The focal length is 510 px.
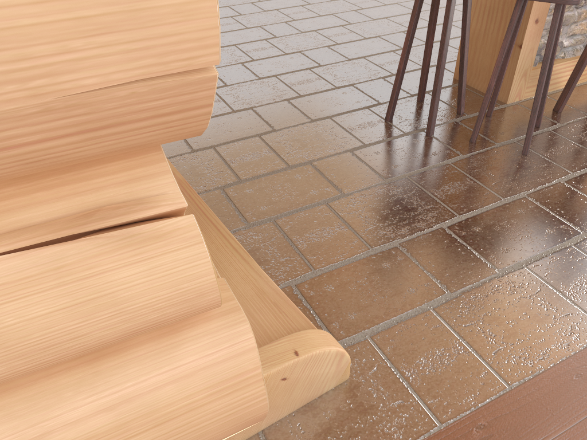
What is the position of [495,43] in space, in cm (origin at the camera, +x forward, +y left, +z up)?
(344, -137, 120)

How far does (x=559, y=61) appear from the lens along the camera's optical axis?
357 centimetres

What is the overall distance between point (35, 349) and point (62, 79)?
1.23 feet

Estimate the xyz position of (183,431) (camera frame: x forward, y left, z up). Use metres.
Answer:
(0.85, 0.18, -0.35)

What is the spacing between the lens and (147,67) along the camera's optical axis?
0.50 meters

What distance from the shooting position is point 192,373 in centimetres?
82

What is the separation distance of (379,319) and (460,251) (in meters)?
0.57

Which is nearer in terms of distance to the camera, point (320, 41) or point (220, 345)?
point (220, 345)

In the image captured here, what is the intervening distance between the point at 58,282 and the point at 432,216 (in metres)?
2.10

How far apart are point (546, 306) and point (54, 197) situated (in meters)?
1.93

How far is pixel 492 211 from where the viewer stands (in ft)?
8.29

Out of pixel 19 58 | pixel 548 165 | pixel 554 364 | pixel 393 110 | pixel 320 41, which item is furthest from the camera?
pixel 320 41

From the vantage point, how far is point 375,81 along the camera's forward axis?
3.84m

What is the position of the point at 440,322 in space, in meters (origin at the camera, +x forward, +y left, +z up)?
(1.97, -0.57, -0.40)

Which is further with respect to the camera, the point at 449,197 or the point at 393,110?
the point at 393,110

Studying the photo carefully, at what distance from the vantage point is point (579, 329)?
76.1 inches

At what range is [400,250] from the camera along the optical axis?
7.55 ft

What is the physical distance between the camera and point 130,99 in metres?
0.53

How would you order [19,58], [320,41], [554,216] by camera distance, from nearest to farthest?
[19,58], [554,216], [320,41]

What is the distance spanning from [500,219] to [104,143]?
2257mm

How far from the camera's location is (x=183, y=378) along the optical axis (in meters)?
0.82

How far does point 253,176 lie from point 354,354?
1.29 meters

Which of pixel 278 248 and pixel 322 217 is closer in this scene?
pixel 278 248
